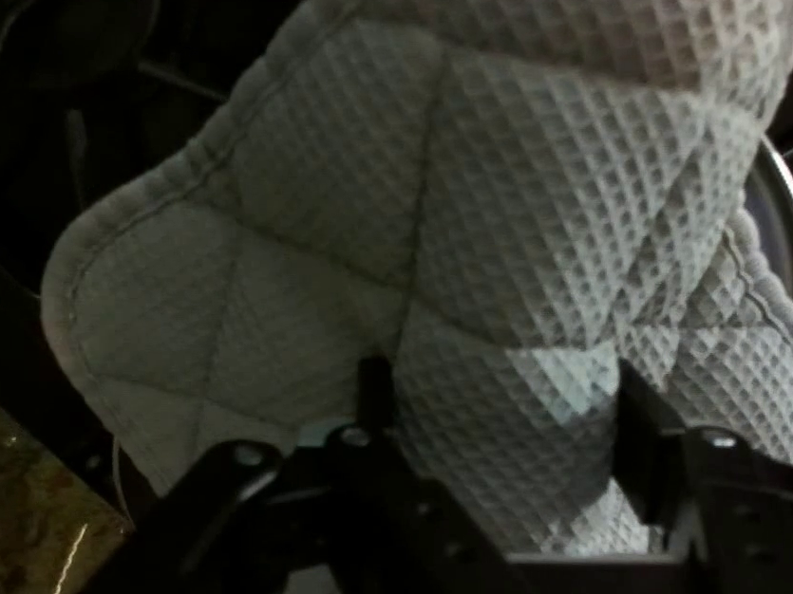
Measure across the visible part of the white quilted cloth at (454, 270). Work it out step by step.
Real size: about 17.0 cm
Endpoints: (47, 270), (766, 270)
Apparent size = 766 - 47 = 719 px
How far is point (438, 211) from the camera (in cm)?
13.7
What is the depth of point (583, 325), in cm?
14.0
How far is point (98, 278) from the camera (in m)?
0.172
